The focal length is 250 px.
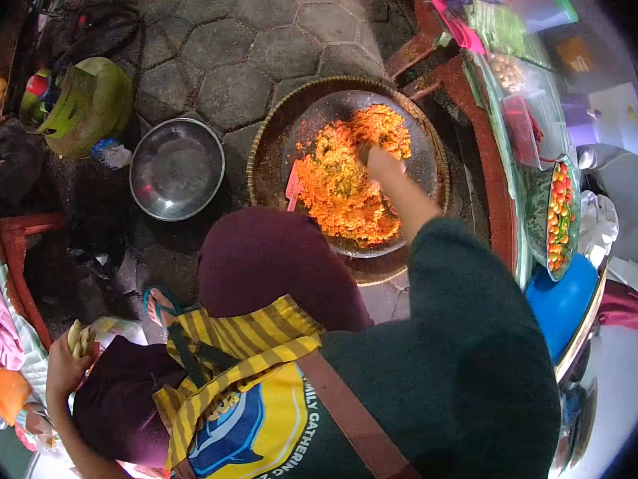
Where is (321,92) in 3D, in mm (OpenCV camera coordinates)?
(11, -382, 555)

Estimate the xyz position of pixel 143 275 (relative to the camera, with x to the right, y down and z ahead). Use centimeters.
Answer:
(-47.8, 9.7, 53.7)

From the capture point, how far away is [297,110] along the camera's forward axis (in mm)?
556

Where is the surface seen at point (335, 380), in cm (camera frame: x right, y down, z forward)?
(1.5, 11.9, 18.2)

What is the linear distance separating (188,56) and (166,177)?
36.3 cm

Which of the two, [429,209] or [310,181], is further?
[310,181]

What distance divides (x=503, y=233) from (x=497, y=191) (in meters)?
0.096

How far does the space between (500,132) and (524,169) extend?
0.369 feet

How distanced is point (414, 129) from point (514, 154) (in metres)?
0.275

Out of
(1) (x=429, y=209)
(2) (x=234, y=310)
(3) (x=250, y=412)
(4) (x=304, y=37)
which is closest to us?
(3) (x=250, y=412)

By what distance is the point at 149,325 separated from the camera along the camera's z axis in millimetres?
562

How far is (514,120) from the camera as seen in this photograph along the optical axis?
0.338 m

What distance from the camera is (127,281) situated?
528 millimetres

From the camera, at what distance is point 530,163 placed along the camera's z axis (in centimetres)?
35.0

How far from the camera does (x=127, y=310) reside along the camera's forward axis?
21.29 inches

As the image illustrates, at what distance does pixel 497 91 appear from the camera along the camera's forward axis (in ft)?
1.111

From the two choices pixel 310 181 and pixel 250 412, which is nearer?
pixel 250 412

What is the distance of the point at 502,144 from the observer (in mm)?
368

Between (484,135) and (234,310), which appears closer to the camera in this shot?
(234,310)

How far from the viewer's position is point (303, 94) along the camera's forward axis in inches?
21.27

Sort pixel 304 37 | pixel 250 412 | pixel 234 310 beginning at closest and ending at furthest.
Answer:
1. pixel 250 412
2. pixel 234 310
3. pixel 304 37

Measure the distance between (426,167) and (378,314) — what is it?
1.560ft

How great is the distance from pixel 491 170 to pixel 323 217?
0.408m
